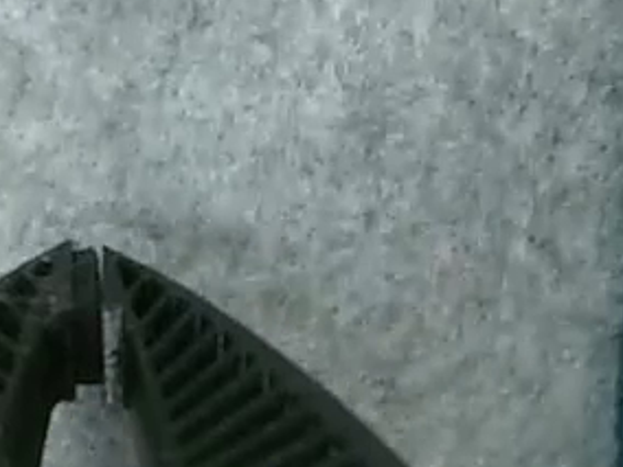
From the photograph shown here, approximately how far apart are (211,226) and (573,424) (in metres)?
0.076

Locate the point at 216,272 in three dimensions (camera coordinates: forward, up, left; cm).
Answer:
(17.4, -0.7, 1.6)

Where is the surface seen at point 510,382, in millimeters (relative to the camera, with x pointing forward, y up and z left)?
(191, -26, -35)

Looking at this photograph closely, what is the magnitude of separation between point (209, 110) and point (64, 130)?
0.083 feet

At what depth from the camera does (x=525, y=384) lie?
19.2 centimetres

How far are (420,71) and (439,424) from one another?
63 mm

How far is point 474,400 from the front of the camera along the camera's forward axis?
0.189 meters

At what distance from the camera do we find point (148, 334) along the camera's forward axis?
120mm

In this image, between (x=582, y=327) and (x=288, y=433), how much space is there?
0.104 m

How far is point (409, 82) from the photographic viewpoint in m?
0.182

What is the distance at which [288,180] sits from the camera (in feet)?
0.578

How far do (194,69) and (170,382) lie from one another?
0.244 ft

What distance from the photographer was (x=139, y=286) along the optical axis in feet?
0.417

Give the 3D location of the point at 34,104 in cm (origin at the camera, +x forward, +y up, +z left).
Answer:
(16.1, 2.1, 4.6)

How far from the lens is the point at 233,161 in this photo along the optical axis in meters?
0.173

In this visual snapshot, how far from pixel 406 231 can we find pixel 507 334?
0.088ft

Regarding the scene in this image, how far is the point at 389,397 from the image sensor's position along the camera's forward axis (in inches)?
7.25

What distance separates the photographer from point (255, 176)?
0.174 meters
